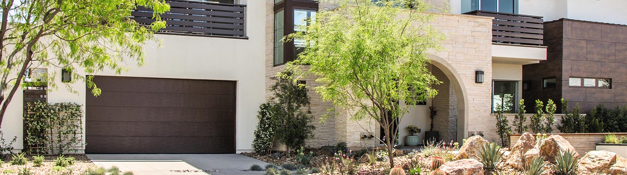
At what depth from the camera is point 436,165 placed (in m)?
11.3

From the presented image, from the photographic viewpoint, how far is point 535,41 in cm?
1854

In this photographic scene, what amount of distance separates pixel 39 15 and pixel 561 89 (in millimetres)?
15277

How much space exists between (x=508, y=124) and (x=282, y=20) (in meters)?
7.33

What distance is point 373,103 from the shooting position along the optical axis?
40.9ft

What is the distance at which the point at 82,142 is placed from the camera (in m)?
15.2

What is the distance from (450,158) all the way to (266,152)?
18.8 ft

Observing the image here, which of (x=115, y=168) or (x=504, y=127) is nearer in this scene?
(x=115, y=168)

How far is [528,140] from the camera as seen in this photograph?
11.8m

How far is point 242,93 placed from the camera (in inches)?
654

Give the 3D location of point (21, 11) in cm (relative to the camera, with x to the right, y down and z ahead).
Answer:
(-472, -123, 961)

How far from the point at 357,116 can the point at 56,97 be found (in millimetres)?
7837

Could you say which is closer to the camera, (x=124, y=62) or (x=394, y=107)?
(x=394, y=107)

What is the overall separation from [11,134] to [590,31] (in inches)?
676

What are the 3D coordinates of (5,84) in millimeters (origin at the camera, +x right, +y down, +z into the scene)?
(-4972, -40, 9586)

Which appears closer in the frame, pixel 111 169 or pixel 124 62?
pixel 111 169

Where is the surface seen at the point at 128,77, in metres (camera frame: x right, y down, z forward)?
(-4.95, -0.26, 15.84)

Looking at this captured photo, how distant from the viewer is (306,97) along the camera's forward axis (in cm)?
1562

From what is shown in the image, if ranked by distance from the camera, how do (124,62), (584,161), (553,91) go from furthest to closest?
(553,91)
(124,62)
(584,161)

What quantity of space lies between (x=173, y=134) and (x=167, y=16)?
10.6 feet

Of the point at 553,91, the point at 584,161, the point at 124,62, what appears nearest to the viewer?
the point at 584,161

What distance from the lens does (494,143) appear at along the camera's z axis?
11.4 meters

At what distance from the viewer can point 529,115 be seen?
17.5 metres
